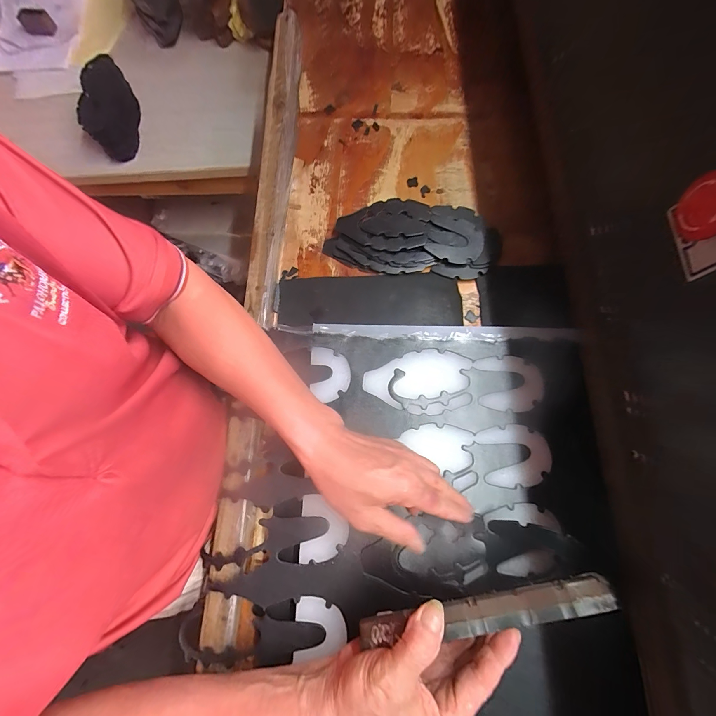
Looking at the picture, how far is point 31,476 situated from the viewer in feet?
0.508

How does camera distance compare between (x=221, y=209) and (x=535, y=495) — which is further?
(x=221, y=209)

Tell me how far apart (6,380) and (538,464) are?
1.381 feet

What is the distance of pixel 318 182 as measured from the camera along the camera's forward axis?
47.9 centimetres

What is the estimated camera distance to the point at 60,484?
0.553ft

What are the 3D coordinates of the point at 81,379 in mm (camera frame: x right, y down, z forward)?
(-170, 13, 195)

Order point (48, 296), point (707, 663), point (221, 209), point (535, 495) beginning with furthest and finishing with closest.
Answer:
point (221, 209), point (535, 495), point (707, 663), point (48, 296)

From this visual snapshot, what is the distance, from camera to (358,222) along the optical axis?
1.434ft

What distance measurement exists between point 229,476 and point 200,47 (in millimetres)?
1168

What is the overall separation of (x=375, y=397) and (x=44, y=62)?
1.229m

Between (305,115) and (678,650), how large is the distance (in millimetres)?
746

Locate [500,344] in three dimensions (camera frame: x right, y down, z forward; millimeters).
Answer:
(168, -16, 376)

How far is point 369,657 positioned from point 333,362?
0.856 feet

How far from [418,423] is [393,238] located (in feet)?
0.802

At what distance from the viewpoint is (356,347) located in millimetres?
376

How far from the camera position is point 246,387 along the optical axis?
0.941ft

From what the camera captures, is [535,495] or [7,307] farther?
[535,495]

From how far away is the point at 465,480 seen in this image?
13.32 inches

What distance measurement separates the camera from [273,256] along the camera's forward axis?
1.433 ft

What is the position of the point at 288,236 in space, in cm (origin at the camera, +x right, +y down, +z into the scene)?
(-10.1, -17.7, 46.3)

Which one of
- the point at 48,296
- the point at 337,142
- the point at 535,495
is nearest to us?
the point at 48,296

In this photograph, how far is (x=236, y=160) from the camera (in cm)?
74.3

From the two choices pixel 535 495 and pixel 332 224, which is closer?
pixel 535 495
